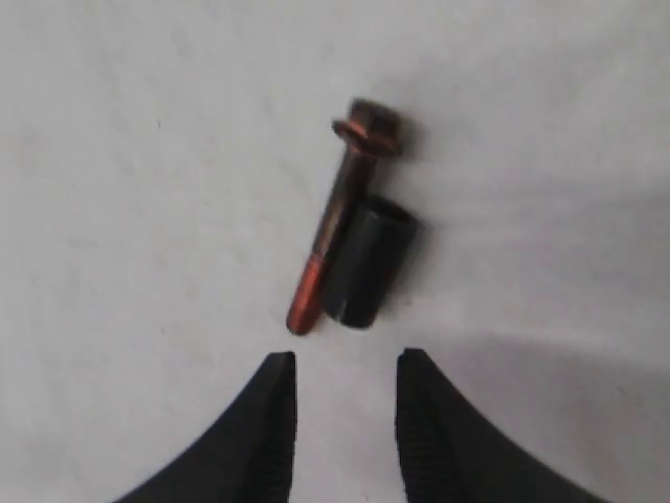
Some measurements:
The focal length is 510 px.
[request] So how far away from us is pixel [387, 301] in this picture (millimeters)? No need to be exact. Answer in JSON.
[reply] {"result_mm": 160}
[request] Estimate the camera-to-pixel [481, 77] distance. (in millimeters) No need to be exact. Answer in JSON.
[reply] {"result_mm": 139}
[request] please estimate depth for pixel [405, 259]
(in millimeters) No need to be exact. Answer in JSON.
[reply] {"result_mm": 154}
